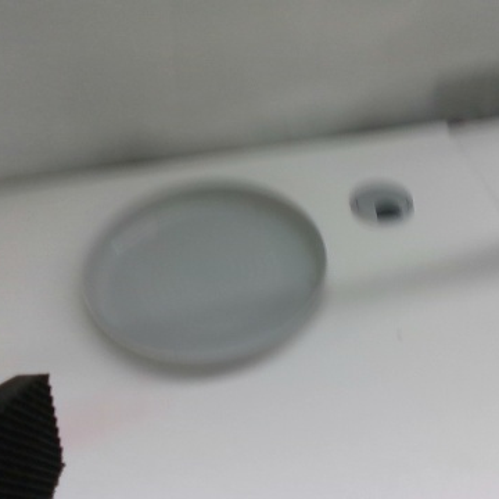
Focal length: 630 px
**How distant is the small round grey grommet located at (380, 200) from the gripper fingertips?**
44.8 cm.

